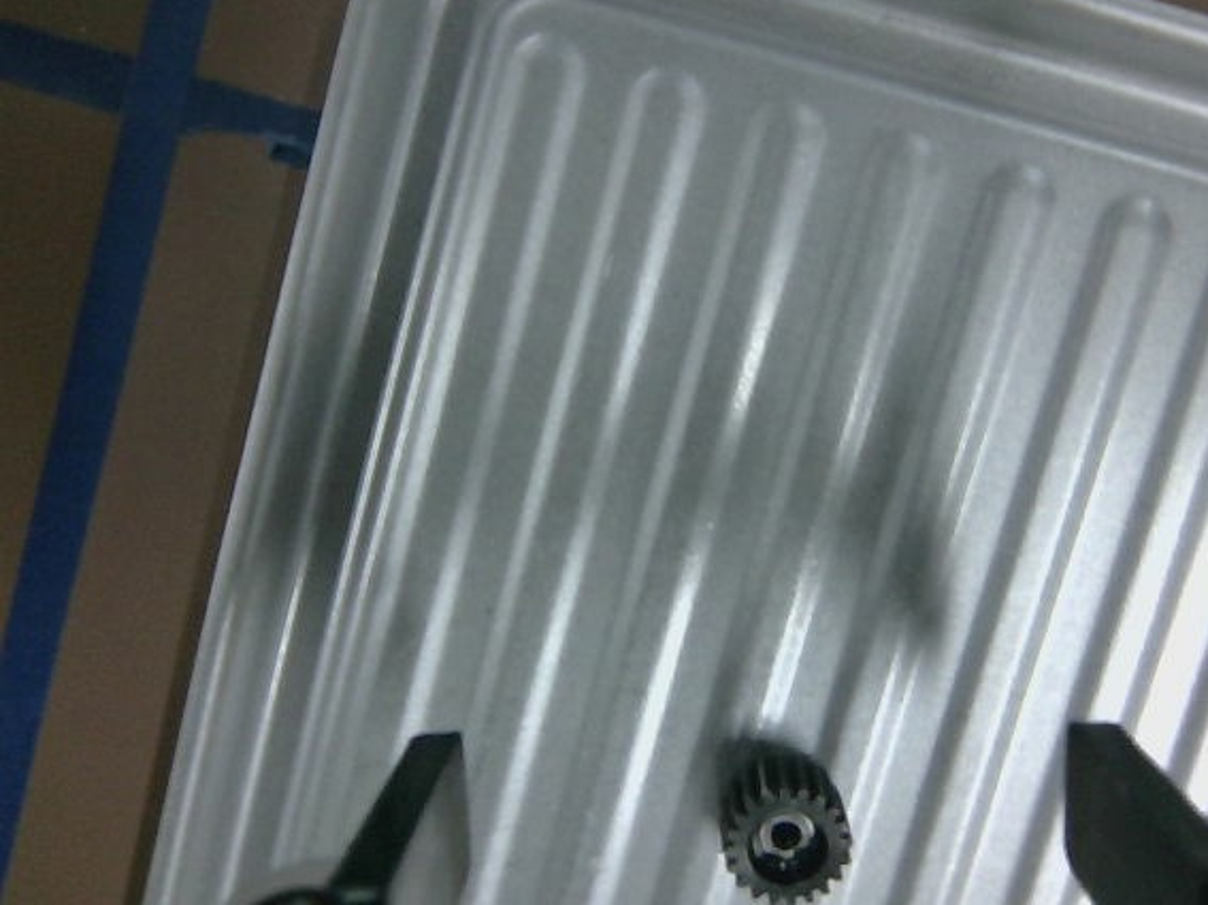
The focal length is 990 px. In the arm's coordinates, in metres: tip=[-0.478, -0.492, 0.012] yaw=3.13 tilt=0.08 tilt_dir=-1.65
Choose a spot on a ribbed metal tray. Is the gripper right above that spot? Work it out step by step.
Ribbed metal tray: pixel (817, 339)
Where the gripper would land: (753, 720)
Error right in the image ≈ 0.012 m
Error up in the image ≈ 0.066 m
Image right, in the arm's axes = (cos(yaw), sin(yaw)) = (cos(3.13), sin(3.13)) = (-1.000, 0.012)
Image up, in the arm's axes = (-sin(yaw), cos(yaw)) = (-0.012, -1.000)
Move = error right × image right + error up × image up = 0.012 × (-1.000, 0.012) + 0.066 × (-0.012, -1.000) = (-0.013, -0.066) m
Target = tip + move = (-0.478, -0.492) + (-0.013, -0.066) = (-0.491, -0.558) m
Length of the move = √((-0.013)² + (-0.066)²) = 0.067 m
Lined up (within 0.02 m)? 0.067 ≥ 0.02, so no
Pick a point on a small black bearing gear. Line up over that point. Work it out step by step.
Small black bearing gear: pixel (782, 818)
Where the gripper would land: (753, 720)
Error right in the image ≈ 0.004 m
Error up in the image ≈ -0.015 m
Image right, in the arm's axes = (cos(yaw), sin(yaw)) = (cos(3.13), sin(3.13)) = (-1.000, 0.012)
Image up, in the arm's axes = (-sin(yaw), cos(yaw)) = (-0.012, -1.000)
Move = error right × image right + error up × image up = 0.004 × (-1.000, 0.012) + (-0.015) × (-0.012, -1.000) = (-0.004, 0.015) m
Target = tip + move = (-0.478, -0.492) + (-0.004, 0.015) = (-0.482, -0.477) m
Length of the move = √((-0.004)² + 0.015²) = 0.016 m
Lined up before moving (within 0.02 m)? 0.016 < 0.02, so yes
